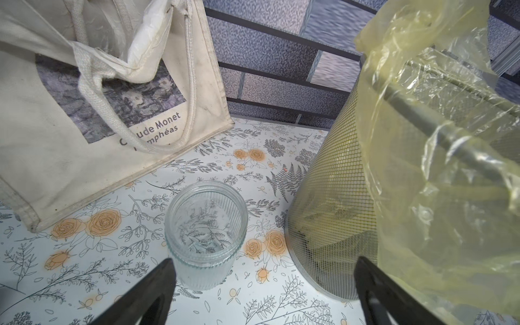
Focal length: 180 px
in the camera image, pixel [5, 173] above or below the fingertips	Above.
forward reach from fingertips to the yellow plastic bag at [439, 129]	4 centimetres.
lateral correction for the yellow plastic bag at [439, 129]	Right.
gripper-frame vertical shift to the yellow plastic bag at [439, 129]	Up by 6 centimetres.
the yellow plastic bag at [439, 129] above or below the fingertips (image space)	Above.
